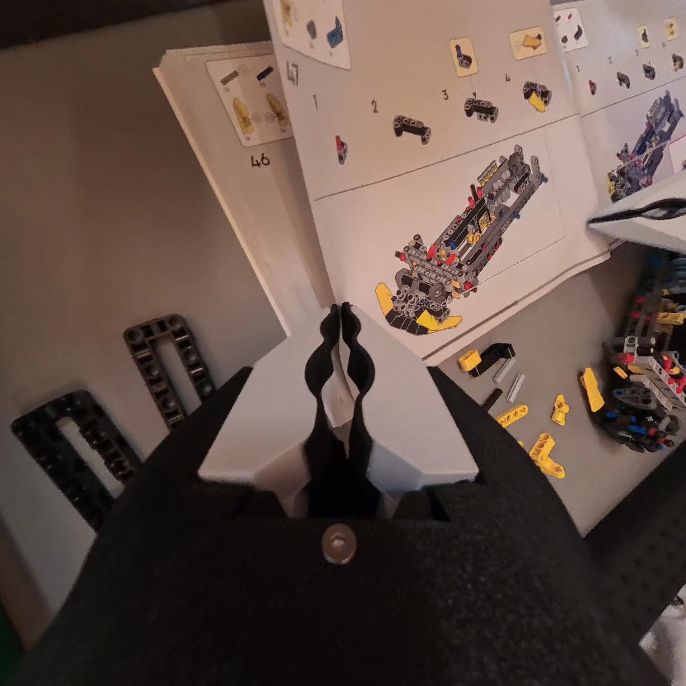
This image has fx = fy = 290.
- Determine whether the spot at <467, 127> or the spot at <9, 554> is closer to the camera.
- the spot at <9, 554>
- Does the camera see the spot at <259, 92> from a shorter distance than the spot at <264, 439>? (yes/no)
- no
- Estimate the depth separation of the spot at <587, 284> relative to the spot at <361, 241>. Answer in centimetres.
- 8.4 centimetres
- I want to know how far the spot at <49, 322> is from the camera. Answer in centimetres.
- 11.8 centimetres
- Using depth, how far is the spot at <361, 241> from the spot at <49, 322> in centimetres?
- 14.5 centimetres
